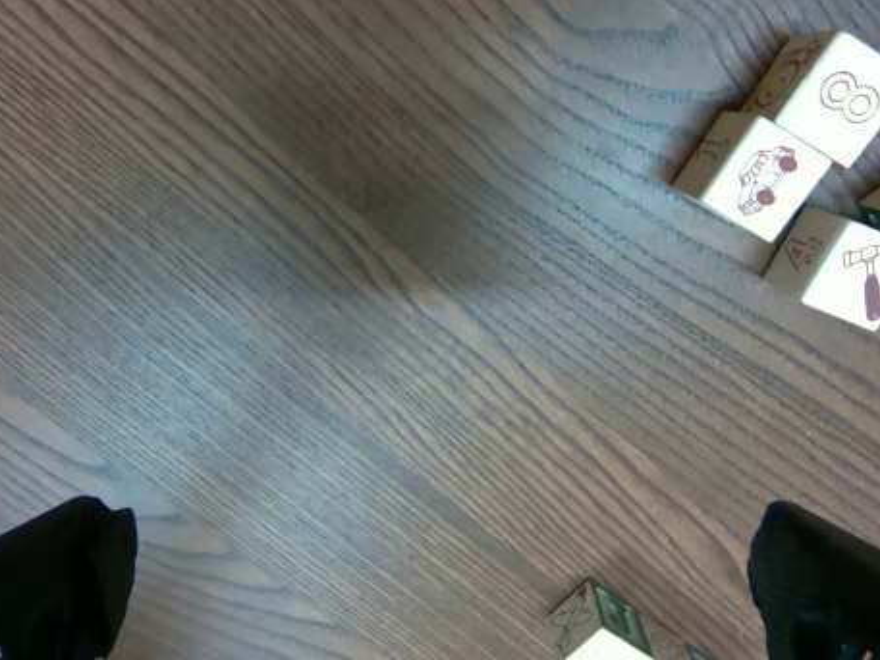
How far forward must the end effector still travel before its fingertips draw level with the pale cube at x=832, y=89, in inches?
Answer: 5.1 inches
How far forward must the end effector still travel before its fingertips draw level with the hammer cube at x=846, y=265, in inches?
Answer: 4.8 inches
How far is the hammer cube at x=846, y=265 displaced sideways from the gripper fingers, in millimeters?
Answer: 142 millimeters to the right
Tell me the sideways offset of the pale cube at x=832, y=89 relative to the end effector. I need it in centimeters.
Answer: 12.5 centimeters to the right
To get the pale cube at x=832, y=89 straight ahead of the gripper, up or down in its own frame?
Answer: up
